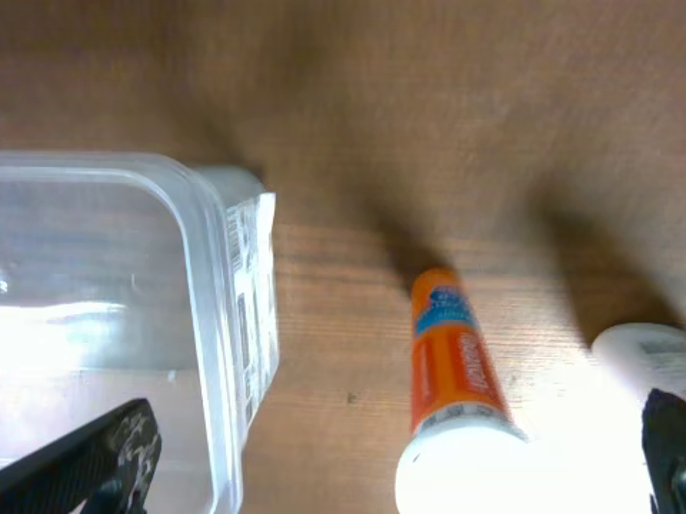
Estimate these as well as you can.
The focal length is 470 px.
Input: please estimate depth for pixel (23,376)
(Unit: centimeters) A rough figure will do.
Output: Approximately 28 cm.
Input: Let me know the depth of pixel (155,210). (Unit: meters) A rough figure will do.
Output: Close to 0.24 m.
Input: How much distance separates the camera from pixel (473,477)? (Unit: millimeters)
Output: Estimated at 107 mm.
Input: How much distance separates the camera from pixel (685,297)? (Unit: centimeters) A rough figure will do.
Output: 22 cm or so.
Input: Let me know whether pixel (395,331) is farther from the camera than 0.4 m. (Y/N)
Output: N.
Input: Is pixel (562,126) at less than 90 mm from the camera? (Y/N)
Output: N.
